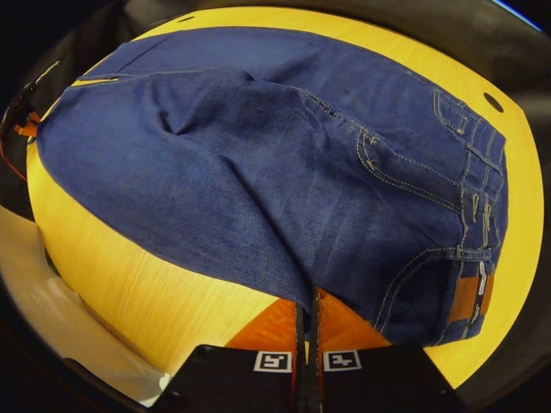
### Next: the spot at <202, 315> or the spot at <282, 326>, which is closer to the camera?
the spot at <282, 326>

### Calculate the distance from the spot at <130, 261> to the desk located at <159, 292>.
0.046 m

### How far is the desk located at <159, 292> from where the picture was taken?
0.155 m

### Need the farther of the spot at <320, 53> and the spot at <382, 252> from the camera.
the spot at <320, 53>

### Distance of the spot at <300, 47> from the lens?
0.205 m

